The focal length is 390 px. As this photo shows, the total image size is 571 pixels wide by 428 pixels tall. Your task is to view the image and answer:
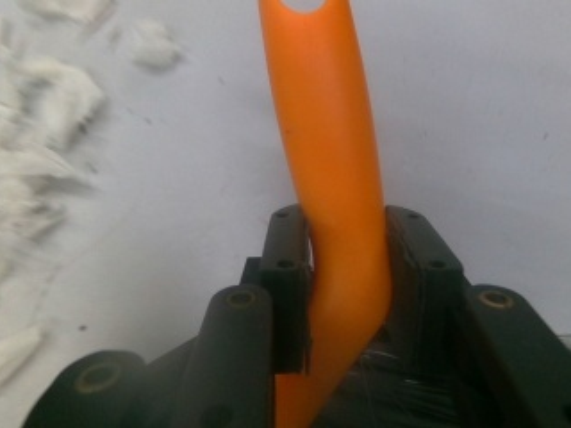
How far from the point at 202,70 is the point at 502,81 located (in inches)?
5.15

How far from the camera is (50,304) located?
148 mm

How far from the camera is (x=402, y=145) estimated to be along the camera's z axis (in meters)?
0.153

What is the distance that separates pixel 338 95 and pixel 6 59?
0.189 metres

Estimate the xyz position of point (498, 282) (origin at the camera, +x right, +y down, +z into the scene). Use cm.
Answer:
(7.4, 2.4, 13.0)

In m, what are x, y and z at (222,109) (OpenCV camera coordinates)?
(-0.027, -0.045, 0.169)

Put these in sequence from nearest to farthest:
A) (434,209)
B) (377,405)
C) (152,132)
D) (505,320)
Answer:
(505,320) < (377,405) < (434,209) < (152,132)

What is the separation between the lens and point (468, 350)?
0.204ft

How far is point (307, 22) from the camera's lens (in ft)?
0.270

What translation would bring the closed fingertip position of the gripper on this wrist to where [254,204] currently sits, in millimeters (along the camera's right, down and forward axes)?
(-28, -10, 40)

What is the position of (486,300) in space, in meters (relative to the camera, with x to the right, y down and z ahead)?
(0.035, 0.015, 0.066)

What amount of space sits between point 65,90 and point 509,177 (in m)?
0.195

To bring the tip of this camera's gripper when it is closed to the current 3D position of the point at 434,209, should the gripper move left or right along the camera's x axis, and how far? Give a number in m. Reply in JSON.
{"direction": "right", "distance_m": 0.040}

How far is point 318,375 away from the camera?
8.4cm

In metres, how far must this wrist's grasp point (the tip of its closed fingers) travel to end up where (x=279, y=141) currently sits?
0.063

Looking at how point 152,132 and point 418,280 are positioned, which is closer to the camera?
point 418,280

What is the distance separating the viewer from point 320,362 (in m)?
0.084

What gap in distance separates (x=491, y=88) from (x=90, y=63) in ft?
0.595

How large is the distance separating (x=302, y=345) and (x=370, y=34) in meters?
0.151

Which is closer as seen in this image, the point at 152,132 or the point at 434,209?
the point at 434,209

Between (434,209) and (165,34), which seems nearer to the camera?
(434,209)

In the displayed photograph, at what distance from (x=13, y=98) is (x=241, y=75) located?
0.106 m

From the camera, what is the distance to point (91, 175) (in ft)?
0.541

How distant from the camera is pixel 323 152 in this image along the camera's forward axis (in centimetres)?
8.2

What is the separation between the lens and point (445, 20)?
17.2 centimetres

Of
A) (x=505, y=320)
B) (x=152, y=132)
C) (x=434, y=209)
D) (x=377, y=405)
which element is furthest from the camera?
(x=152, y=132)

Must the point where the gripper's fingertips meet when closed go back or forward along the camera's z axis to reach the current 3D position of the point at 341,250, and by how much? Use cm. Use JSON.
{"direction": "back", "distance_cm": 2.5}
